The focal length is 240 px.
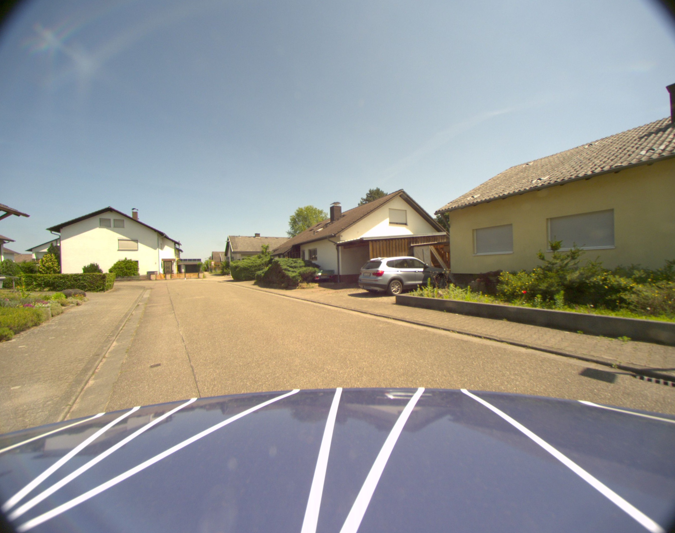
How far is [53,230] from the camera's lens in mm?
28455

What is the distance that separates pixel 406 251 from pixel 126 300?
15.9 m

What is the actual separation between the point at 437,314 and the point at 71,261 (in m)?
41.6

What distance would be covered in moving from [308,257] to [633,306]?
1900 cm

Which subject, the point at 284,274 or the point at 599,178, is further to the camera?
the point at 284,274

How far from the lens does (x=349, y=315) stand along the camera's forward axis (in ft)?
25.7

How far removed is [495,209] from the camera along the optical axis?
405 inches

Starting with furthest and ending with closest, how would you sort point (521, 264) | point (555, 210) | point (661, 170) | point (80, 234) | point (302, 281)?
1. point (80, 234)
2. point (302, 281)
3. point (521, 264)
4. point (555, 210)
5. point (661, 170)

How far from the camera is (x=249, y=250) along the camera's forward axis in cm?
4117

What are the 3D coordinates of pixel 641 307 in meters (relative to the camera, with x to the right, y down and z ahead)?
(6.35, 0.86, 5.00)

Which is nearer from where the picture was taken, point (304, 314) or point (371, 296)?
point (304, 314)

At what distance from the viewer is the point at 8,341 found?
17.4ft

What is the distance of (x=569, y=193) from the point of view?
8.18 metres

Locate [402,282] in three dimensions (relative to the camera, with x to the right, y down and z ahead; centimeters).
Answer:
(282, 67, 1040)

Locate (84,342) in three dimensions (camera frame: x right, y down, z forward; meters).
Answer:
(-5.94, 1.78, 5.74)

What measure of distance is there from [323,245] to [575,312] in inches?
590

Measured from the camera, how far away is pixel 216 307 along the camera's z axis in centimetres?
982

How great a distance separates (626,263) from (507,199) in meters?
3.85

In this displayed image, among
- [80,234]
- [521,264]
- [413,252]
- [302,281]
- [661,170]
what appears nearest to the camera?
[661,170]

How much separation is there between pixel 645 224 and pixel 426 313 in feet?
21.5

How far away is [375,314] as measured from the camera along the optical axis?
7562 mm

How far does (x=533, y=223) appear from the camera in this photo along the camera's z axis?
907 cm

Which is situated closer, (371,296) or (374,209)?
(371,296)
